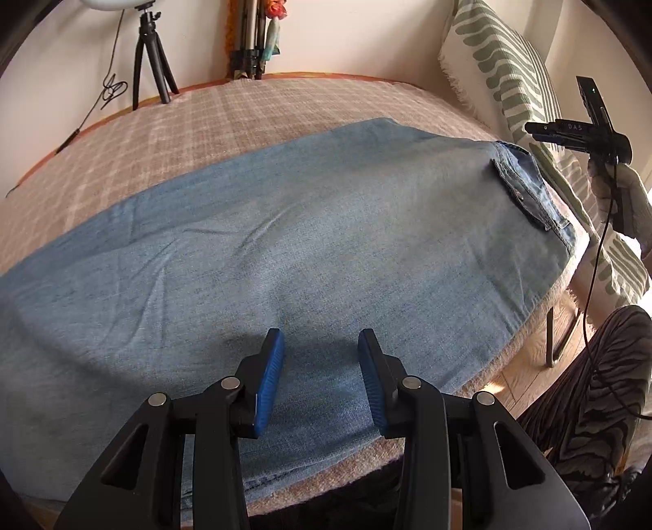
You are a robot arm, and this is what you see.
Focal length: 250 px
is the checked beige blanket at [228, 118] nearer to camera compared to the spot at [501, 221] no
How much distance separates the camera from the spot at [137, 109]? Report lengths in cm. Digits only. 27
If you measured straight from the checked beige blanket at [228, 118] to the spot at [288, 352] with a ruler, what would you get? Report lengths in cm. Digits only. 27
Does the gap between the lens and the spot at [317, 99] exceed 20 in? no
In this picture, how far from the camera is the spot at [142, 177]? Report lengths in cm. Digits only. 17
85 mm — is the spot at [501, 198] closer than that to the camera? no
